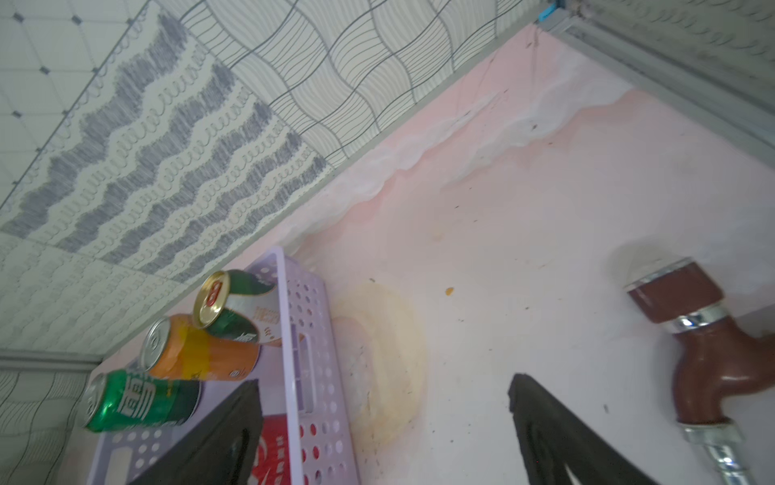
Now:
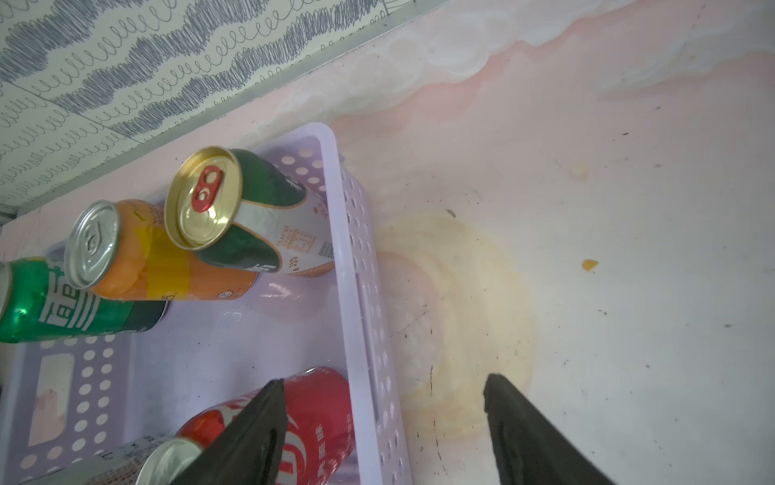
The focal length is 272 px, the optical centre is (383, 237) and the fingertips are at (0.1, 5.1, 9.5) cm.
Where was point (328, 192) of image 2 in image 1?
[279, 281]
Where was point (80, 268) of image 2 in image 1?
[146, 359]
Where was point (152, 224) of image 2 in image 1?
[188, 325]
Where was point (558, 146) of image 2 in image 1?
[425, 222]
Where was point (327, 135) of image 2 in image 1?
[279, 250]
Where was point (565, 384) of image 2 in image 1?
[446, 378]
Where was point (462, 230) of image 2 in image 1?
[379, 289]
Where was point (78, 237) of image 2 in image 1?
[148, 340]
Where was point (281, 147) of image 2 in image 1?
[259, 263]
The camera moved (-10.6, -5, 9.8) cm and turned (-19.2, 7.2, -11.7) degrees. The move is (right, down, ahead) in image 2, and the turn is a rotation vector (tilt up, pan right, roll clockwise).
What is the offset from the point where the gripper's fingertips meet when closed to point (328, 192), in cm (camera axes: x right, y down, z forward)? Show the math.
Same point in image 1: (279, 281)
Lens distortion: small
Without the rotation = (279, 281) rotated by (19.2, -7.2, 11.7) degrees = (238, 162)
Parallax in x = 238 - 328 = -90 px
Pixels from centre = 238 - 383 = -145 px
Depth = (focal length * move right - pixels from centre * move ahead) / parallax = (272 * (-10.6) - (-145) * 9.8) / (-90) = (-2883.2 - (-1421)) / (-90) = -1462.2 / (-90) = 16.2 cm
Right of the camera: about -3.3 cm
Down from the camera: about -2.5 cm
From the fingertips = (right, down, depth) - fingertips = (-3.3, -2.5, 16.2) - (0.1, 5.1, 9.5) = (-3.4, -7.6, 6.7) cm
If I closed now, would that point be between the fingertips? no
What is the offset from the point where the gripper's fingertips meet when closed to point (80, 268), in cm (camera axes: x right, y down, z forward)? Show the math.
Same point in image 1: (146, 359)
Lens distortion: small, but non-square pixels can throw off triangulation
Depth by eye: about 17.5 cm
Right of the camera = (x - centre x) * depth / focal length = (80 - 383) * 17.5 / 272 = -19.5 cm
Down from the camera = (y - centre y) * depth / focal length = (268 - 237) * 17.5 / 272 = 2.0 cm
From the fingertips = (right, down, depth) - fingertips = (-19.5, 2.0, 17.5) - (0.1, 5.1, 9.5) = (-19.6, -3.1, 8.0) cm
If I closed now, would that point be between the fingertips? no
